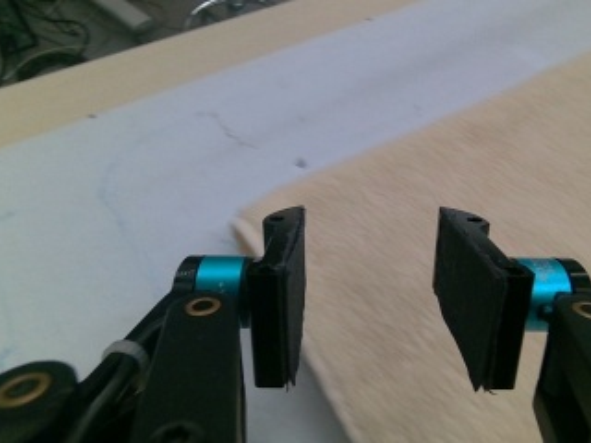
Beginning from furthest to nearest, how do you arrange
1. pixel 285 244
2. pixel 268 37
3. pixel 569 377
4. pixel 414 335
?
1. pixel 268 37
2. pixel 414 335
3. pixel 285 244
4. pixel 569 377

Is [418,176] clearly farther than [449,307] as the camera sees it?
Yes

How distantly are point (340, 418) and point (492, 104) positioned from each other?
201 mm

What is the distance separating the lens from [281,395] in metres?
0.150

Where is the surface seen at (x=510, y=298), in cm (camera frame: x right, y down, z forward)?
(3.9, 1.4, 6.9)

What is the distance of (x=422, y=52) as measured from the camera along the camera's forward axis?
26.8 centimetres

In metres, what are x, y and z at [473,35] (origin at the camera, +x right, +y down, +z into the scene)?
(0.131, -0.136, 0.281)

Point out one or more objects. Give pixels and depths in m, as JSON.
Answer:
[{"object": "towel", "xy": [540, 157], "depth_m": 0.213}]

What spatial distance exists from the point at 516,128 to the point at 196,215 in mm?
188

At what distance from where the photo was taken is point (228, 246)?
0.187 m

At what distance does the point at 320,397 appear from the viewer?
150 millimetres

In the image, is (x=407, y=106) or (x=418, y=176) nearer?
(x=418, y=176)

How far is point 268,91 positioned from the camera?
0.807ft

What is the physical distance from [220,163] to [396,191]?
0.092 meters

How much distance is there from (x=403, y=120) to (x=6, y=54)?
54.89 inches

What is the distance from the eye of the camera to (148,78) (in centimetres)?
26.4

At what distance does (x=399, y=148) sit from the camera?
0.219 metres

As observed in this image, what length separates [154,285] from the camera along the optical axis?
177mm
